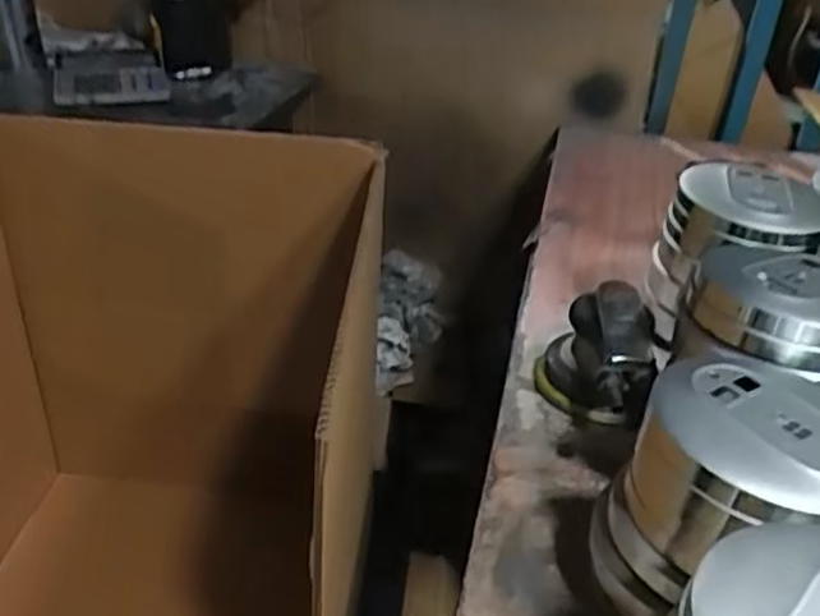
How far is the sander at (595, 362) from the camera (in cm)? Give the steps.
Edge pixels: (606, 281), (605, 424)
Real size ≈ 12.0 cm
Size in pixels = √((606 − 605)² + (424 − 281)²) = 143 px
Focal length ≈ 800 px
Distance = focal length × real size ÷ size in pixels = 800 × 12.0 ÷ 143 = 67.1 cm
